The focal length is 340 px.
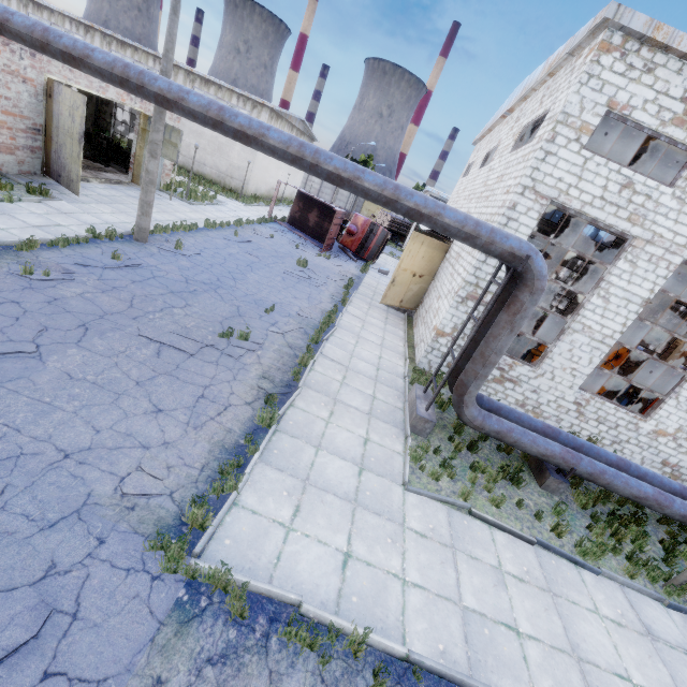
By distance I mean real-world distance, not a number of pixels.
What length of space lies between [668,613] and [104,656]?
1016cm

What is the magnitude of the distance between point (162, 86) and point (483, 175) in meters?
15.1

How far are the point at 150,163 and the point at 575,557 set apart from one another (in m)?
16.8

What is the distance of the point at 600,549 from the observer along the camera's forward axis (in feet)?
25.8

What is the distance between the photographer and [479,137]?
23.8m

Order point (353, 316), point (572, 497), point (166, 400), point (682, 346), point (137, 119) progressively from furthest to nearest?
1. point (682, 346)
2. point (137, 119)
3. point (353, 316)
4. point (572, 497)
5. point (166, 400)

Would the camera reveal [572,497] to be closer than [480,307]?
Yes

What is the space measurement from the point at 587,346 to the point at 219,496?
12.7 m

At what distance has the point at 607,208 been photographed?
34.4 feet

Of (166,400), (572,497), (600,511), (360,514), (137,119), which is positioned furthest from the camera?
(137,119)

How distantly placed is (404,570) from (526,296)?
598cm

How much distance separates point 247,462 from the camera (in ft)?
20.6

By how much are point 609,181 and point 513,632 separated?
38.7 ft

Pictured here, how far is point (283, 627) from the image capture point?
4.31 metres

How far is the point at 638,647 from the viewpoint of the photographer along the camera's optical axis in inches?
241

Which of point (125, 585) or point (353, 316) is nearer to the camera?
point (125, 585)

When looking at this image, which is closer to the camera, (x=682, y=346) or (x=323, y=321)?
(x=323, y=321)

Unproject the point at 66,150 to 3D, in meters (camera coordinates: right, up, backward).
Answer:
(-11.71, 8.13, -14.49)

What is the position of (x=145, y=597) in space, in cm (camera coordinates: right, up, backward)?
(-233, -298, -404)

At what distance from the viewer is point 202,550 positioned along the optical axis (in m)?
4.72

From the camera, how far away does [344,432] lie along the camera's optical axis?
8133 millimetres

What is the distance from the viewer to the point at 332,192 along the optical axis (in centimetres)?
6244

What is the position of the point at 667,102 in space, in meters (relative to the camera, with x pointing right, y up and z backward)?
(8.85, 6.59, -9.39)
